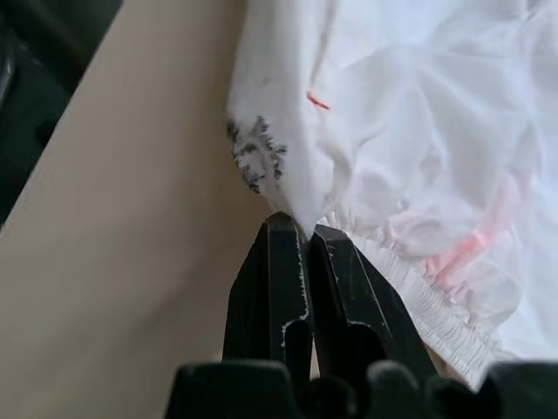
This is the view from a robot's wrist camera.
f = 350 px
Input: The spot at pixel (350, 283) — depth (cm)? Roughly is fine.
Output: 7 centimetres
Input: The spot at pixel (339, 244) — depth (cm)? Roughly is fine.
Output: 7 centimetres
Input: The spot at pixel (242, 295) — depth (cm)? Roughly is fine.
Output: 6 centimetres
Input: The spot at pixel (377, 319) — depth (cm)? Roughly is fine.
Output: 6 centimetres
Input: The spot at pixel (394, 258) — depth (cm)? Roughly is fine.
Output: 11 centimetres
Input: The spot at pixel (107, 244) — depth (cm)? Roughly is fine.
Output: 12 centimetres
